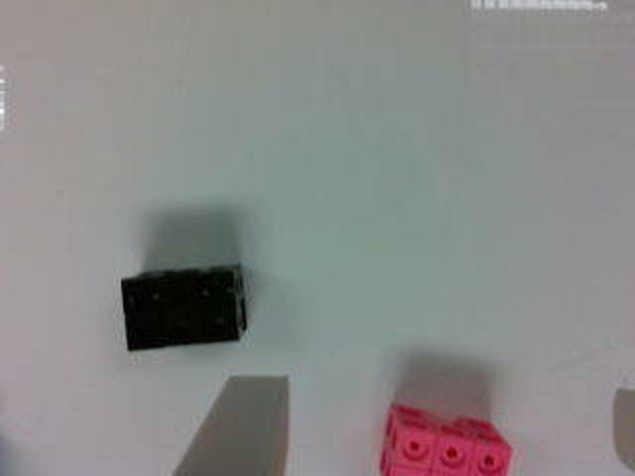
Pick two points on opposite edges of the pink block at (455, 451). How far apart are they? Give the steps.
Physical size ~ 1.7 cm
Opposite edges: (437, 448), (471, 454)
Apparent size = sqrt((471 - 437)**2 + (454 - 448)**2) = 35 px
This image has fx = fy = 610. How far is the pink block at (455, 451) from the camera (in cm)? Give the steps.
Distance = focal length * physical size / apparent size = 610 * 1.7 / 35 = 29.6 cm
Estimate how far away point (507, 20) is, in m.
0.345
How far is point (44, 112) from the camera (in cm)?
34.6
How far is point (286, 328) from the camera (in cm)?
35.3
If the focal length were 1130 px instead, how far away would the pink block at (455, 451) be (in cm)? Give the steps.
Distance = focal length * physical size / apparent size = 1130 * 1.7 / 35 = 54.9 cm
